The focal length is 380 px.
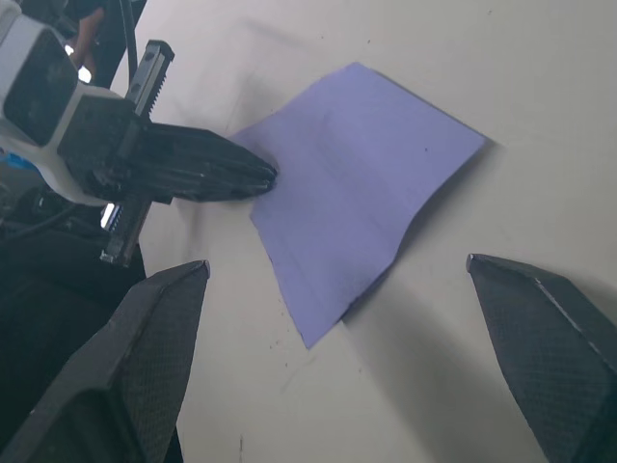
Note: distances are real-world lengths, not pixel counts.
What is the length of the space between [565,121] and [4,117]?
0.620ft

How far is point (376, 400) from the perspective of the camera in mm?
122

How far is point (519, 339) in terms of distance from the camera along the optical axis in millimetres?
79

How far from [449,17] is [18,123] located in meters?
0.17

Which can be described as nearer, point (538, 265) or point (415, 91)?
point (538, 265)

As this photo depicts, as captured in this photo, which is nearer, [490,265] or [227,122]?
[490,265]

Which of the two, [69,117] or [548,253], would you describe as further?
[69,117]

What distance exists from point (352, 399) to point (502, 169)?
8.8cm

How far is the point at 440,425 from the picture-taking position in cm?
10.5

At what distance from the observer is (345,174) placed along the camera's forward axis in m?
0.15

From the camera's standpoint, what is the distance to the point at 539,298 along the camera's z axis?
0.236 ft

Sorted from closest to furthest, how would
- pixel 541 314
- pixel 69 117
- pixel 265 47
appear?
pixel 541 314 → pixel 69 117 → pixel 265 47

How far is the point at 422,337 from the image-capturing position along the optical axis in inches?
4.55

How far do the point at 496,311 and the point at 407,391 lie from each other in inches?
1.71

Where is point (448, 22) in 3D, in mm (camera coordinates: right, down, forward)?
(52, -77, 139)

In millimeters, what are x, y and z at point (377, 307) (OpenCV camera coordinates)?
(23, 27, 129)

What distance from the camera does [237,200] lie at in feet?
0.69

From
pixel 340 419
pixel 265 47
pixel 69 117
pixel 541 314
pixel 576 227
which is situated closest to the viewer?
pixel 541 314

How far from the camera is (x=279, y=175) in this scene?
18.6cm

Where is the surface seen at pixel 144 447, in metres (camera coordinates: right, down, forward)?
(-0.027, 0.036, 0.062)

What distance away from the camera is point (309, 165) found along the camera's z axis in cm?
17.0

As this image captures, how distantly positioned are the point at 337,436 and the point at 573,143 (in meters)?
0.12

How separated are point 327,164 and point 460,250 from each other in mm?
70
